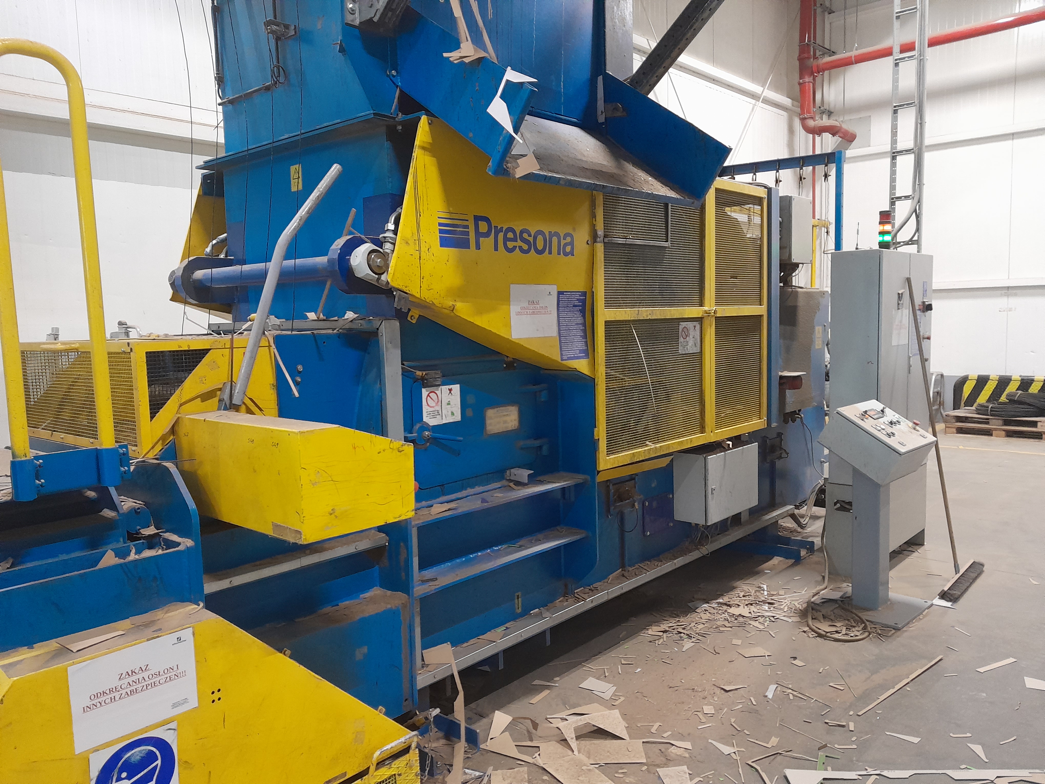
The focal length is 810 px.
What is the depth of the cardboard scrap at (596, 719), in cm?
314.4
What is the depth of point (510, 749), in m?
3.073
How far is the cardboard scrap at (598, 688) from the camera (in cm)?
358.0
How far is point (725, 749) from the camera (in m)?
3.071
